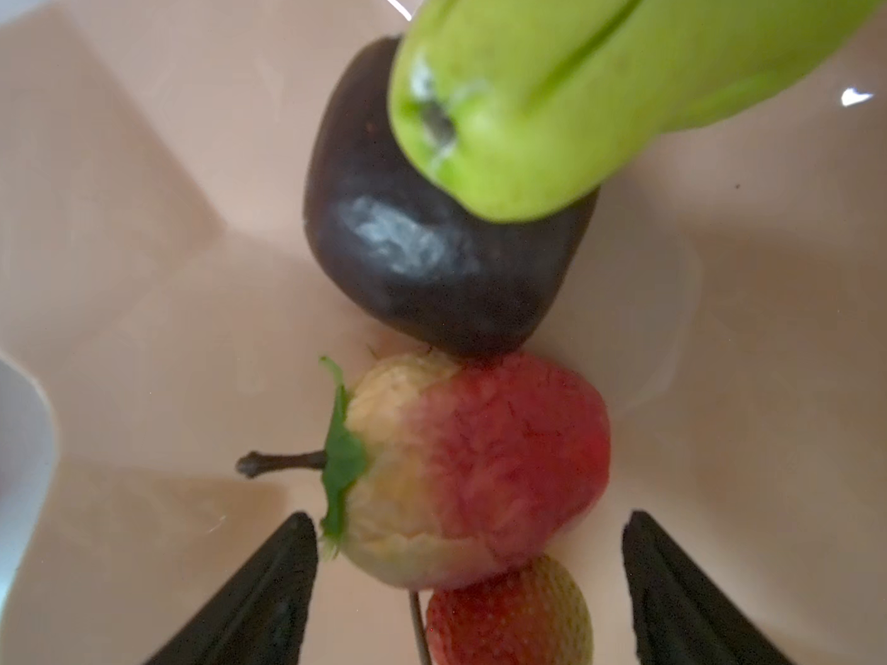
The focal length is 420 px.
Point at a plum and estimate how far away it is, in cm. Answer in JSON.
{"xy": [424, 255], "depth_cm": 7.9}
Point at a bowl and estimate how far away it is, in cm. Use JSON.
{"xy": [111, 268], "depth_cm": 9.3}
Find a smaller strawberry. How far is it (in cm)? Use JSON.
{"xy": [509, 621], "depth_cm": 10.2}
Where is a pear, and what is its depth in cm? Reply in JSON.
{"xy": [603, 58], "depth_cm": 5.1}
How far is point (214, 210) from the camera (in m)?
0.105
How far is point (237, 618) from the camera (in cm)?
6.7
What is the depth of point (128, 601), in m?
0.094
